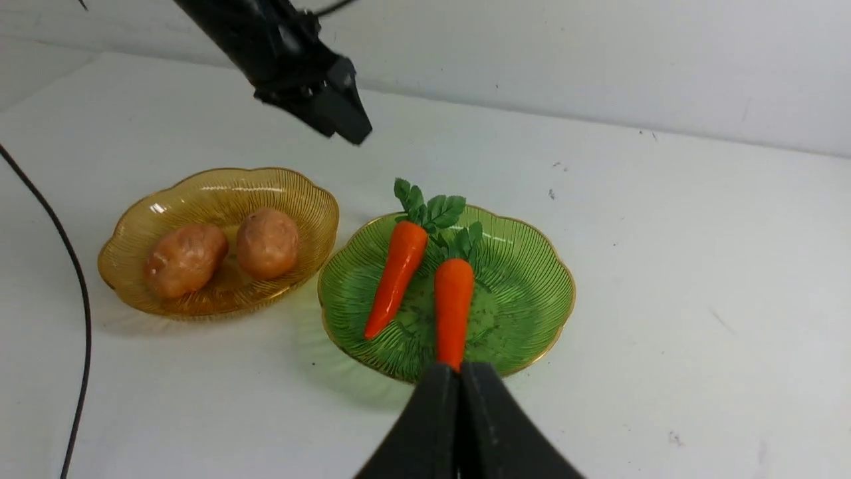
Question: Is a small cleared corner of the counter enough for the tan potato @ 187,255 if it's enough for the amber plate @ 214,198? Answer in JSON.
Answer: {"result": "yes"}

Question: Suppose two grippers wait at opposite side edges of the image. Which one, left or right, has the longer reach to the tan potato @ 187,255? Answer in JSON.
Answer: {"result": "right"}

Question: If you push the amber plate @ 214,198 toward the centre of the photo, on which side of it are you, left or right? Answer in JSON.
Answer: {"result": "left"}

